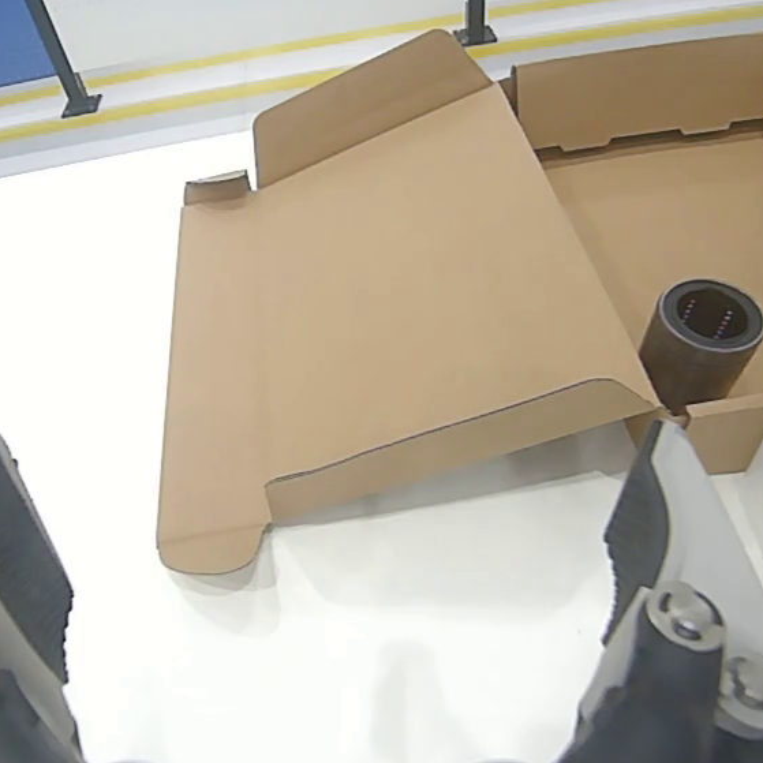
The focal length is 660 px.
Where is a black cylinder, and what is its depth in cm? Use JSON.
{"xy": [703, 332], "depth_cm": 33.9}
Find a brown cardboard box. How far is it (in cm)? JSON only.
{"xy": [395, 313], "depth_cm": 39.8}
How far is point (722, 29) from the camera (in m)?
2.06
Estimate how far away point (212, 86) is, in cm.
229.2
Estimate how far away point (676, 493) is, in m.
0.10
